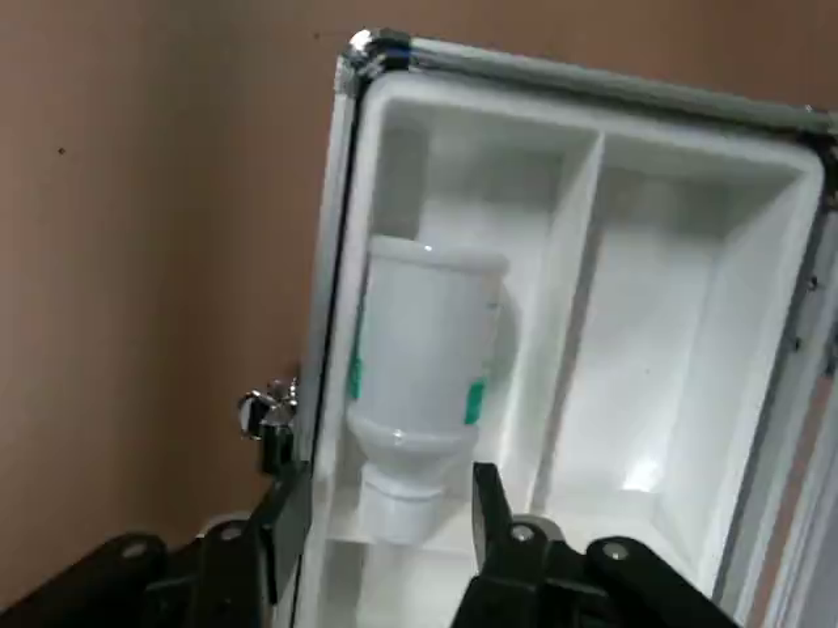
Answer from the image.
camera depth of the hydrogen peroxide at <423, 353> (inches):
5.9
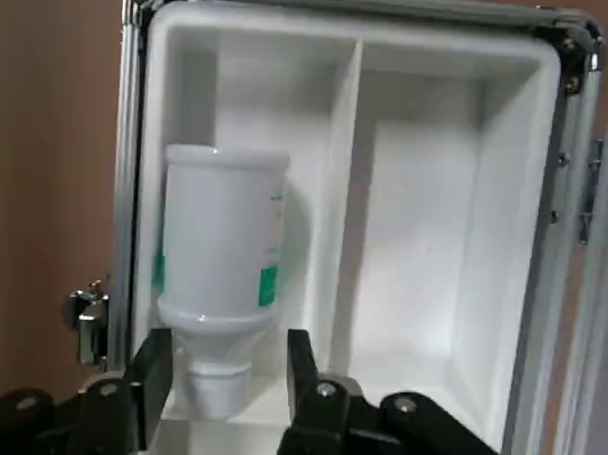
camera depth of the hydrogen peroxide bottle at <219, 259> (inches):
5.8
